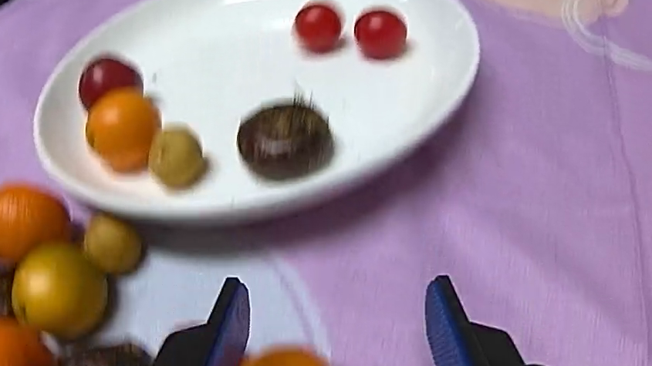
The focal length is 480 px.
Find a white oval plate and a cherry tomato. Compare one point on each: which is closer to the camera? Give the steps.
White oval plate: pixel (212, 47), depth ≈ 31.2 cm
Cherry tomato: pixel (379, 29), depth ≈ 26.3 cm
Depths: 26.3 < 31.2
Closer: cherry tomato
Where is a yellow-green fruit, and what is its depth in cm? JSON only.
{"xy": [58, 283], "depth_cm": 15.0}
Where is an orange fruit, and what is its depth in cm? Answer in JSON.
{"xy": [23, 217], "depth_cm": 16.9}
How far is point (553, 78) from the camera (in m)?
0.264
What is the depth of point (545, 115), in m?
0.241
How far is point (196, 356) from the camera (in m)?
0.085
